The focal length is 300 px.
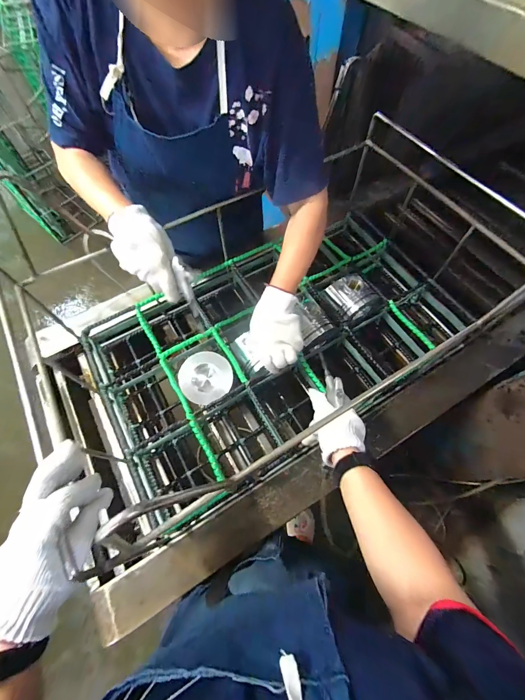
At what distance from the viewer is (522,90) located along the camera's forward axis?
740 millimetres

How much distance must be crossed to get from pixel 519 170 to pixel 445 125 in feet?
0.850

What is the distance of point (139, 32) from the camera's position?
0.424 meters

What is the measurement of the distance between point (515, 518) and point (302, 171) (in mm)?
1150

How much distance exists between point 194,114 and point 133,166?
0.171 meters

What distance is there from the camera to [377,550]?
379 mm

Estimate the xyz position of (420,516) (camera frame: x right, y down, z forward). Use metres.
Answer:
(0.583, 0.615, 1.096)

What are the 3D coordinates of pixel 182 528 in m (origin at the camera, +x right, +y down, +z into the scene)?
(-0.158, 0.354, 0.591)

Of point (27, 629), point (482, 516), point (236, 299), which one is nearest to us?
point (27, 629)

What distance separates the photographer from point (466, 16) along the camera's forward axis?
667 mm

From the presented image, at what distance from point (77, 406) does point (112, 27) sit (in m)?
0.707

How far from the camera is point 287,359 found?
0.584 meters

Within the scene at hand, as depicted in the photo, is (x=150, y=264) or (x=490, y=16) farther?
(x=490, y=16)

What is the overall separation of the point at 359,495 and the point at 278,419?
29.9cm

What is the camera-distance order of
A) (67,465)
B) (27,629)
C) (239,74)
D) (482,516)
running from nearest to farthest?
(27,629)
(67,465)
(239,74)
(482,516)

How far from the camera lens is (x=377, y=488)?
1.337 feet

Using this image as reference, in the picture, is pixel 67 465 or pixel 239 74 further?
pixel 239 74

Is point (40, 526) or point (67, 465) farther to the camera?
point (67, 465)

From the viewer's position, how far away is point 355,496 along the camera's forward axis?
0.421 meters

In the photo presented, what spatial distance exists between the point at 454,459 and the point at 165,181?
1.132 meters

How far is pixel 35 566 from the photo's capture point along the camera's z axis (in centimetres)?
28.7

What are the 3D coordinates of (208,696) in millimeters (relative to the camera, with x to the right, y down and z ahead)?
(-36, 231, 198)

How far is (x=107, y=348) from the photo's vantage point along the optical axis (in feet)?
2.551
